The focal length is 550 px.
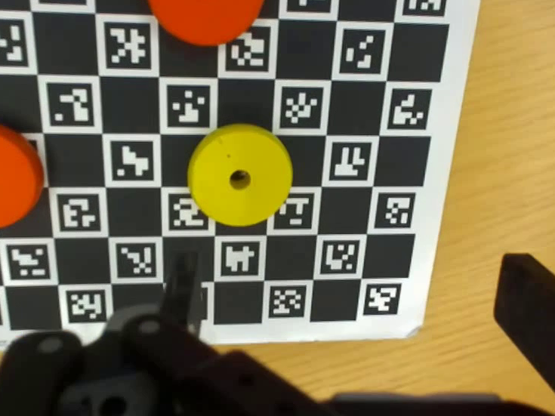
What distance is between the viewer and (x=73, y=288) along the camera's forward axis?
21.1 cm

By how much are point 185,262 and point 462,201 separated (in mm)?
135

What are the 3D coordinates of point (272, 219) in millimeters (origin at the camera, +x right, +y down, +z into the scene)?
(-2, 4, 212)

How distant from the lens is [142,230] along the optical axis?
20.6 cm

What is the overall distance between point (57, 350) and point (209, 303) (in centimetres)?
12.0

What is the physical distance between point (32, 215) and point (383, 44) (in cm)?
13.9

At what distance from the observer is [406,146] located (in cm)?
20.9

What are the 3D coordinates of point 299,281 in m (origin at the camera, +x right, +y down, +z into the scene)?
(0.009, 0.030, 0.224)

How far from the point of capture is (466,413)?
0.095m

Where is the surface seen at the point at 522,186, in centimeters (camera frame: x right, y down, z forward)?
(10.1, -0.9, 23.5)

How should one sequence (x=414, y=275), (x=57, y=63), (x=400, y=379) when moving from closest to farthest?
(x=57, y=63), (x=414, y=275), (x=400, y=379)

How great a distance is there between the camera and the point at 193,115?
19.2 cm

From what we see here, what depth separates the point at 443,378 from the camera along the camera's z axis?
10.30 inches

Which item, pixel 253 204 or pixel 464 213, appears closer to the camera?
pixel 253 204

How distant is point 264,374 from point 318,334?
146mm

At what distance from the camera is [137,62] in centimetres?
18.2

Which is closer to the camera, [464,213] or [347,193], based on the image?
[347,193]

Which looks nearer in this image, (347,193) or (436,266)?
(347,193)

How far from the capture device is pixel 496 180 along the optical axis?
9.16 inches

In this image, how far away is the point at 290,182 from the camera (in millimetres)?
196

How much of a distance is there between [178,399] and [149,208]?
0.116 metres

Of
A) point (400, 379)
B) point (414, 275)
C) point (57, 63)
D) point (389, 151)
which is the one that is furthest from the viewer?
point (400, 379)

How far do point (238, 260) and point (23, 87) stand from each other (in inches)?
3.92
